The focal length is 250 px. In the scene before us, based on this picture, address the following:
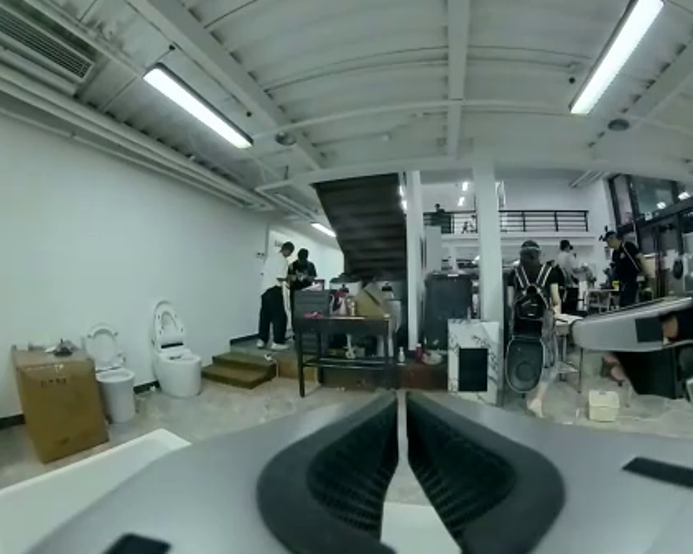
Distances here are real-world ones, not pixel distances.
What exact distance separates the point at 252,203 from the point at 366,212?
5.697ft

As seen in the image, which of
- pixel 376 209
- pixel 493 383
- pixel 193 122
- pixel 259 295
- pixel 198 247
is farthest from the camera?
pixel 259 295

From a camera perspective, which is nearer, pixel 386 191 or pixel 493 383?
pixel 493 383

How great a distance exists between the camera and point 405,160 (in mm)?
2604

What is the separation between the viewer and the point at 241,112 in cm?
214.1

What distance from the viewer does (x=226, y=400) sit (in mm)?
2339

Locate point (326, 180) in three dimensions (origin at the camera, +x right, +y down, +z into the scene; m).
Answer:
(-0.284, -1.277, 3.187)

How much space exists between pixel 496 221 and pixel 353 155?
184.4cm

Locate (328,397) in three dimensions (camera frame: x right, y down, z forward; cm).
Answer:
(-21.2, 122.4, 242.3)

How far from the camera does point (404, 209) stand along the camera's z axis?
11.705 ft

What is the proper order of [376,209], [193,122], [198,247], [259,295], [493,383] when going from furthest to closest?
[259,295], [376,209], [198,247], [193,122], [493,383]

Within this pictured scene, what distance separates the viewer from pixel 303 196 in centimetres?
404.3

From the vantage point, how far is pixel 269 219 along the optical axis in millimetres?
4535

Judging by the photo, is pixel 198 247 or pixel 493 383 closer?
pixel 493 383

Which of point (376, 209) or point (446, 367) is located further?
point (376, 209)

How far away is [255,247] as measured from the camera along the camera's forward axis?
4.21m

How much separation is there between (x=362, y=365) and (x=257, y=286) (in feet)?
8.52

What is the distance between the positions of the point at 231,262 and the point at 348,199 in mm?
1989

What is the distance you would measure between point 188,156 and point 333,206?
2123 millimetres

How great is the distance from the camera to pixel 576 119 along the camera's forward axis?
1.58m

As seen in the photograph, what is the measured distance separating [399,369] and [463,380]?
0.76 metres

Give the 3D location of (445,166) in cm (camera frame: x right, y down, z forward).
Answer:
(112.7, -131.9, 262.0)

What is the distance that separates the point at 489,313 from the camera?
2264 millimetres
